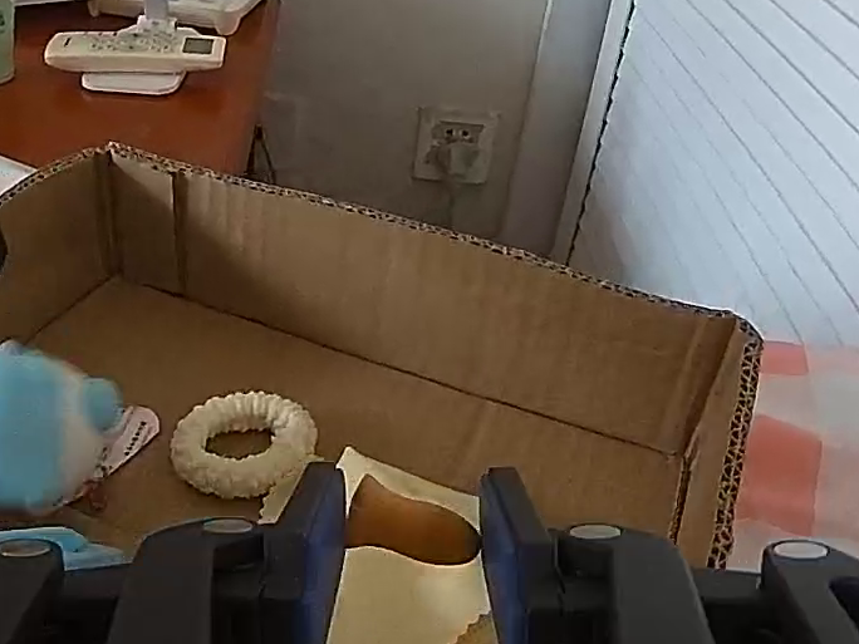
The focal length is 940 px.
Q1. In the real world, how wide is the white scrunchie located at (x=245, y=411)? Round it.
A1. 5 centimeters

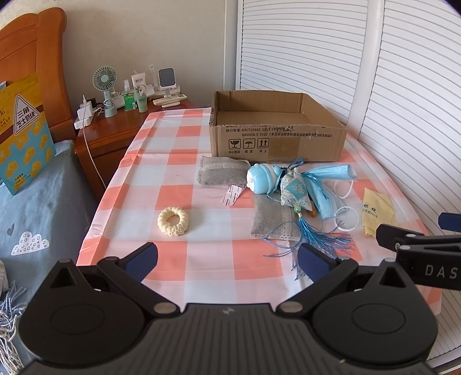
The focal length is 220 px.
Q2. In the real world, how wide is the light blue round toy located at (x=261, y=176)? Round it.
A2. 4 centimeters

